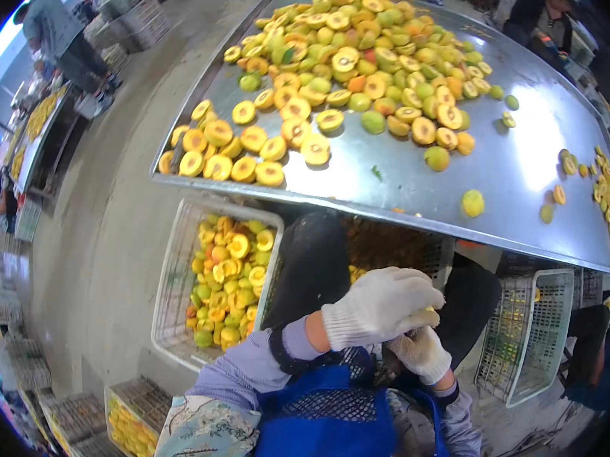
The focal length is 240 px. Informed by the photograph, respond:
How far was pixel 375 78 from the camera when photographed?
48.4 cm

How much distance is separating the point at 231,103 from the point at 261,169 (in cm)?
27.7

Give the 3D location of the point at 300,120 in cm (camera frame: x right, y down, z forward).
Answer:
(-0.9, -24.0, 48.3)

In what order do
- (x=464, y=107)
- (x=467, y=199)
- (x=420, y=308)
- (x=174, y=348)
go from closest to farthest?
(x=420, y=308) → (x=467, y=199) → (x=464, y=107) → (x=174, y=348)

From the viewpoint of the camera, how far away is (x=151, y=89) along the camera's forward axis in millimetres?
1172

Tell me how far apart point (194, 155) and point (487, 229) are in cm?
70.1

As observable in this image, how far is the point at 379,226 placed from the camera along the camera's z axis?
739 mm

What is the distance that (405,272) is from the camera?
0.276 metres

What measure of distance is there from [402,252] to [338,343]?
1.885ft

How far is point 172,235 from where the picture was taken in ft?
2.119

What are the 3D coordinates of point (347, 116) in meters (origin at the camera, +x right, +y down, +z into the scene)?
(0.105, -0.273, 0.522)

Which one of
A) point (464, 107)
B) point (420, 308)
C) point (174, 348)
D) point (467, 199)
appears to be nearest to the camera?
point (420, 308)

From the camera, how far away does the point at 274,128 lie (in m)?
0.538

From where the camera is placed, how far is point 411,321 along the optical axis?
0.757 feet

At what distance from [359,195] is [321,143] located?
0.452 ft

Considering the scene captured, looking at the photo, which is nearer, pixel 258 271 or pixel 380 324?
pixel 380 324

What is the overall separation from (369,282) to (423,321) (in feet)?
0.271

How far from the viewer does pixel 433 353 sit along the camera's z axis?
24.0 centimetres

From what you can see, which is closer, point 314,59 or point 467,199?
point 467,199

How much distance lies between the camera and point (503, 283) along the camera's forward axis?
64.1 cm

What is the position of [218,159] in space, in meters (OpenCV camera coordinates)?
(-0.195, -0.154, 0.490)

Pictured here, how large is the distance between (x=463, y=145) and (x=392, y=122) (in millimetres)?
193
